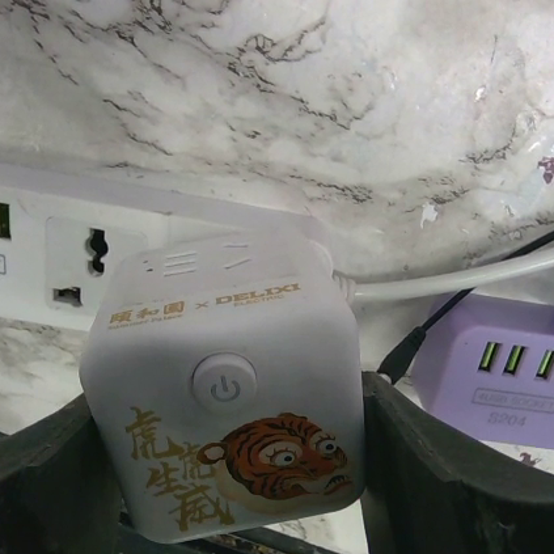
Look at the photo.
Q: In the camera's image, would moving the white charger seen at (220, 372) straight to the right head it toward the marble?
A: yes
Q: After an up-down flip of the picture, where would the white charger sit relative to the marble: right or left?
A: left
